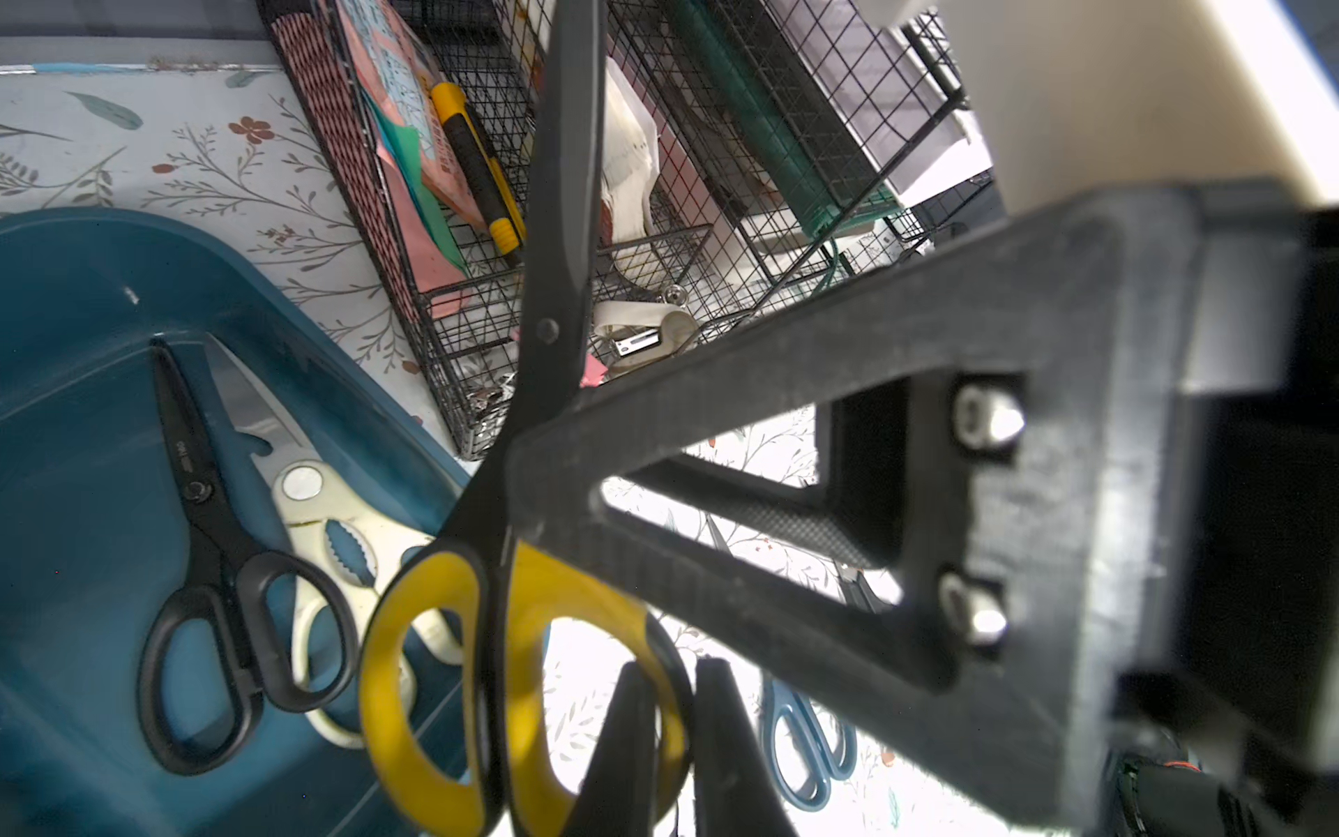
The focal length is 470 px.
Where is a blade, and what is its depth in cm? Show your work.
Location: (258, 413)
Endpoints: (213, 337), (289, 463)
Size in the image = √((289 - 213)² + (463 - 337)²) = 147 px
Actual size ≈ 7.0 cm
Distance from the camera = focal length · actual size / size in the image = 470 · 7.0 / 147 = 22.4 cm
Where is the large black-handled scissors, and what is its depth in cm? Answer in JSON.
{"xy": [234, 568], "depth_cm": 19.6}
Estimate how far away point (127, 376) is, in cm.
20.9
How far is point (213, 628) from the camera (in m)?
0.190
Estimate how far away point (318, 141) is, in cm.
28.7
